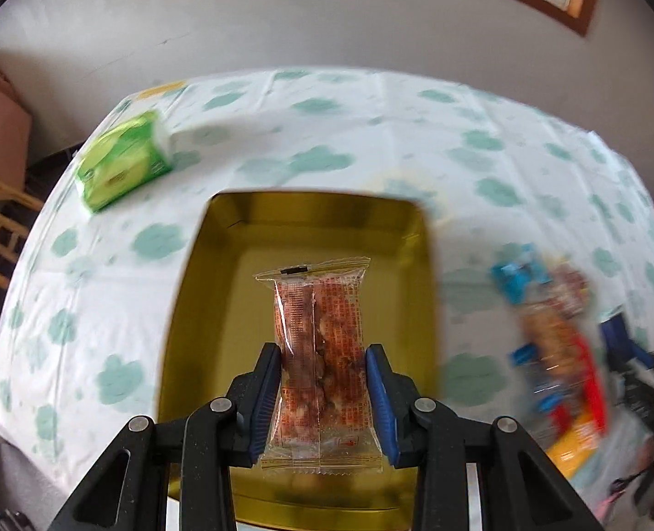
The distance from the camera to the surface at <83, 304> minus the distance to the surface at <393, 380> comes out to 0.138m.
From where the picture was taken, the surface at <189, 65> is about 0.897m away.
The z-distance from the camera to the surface at <542, 186> is 0.290m.
Along the camera's viewing axis, the surface at <466, 273> is 0.235m out.
In camera coordinates, the surface at <418, 68> has a depth of 0.879m.
The segment joining the surface at <466, 273> and the surface at <83, 304> has a length of 0.399m.
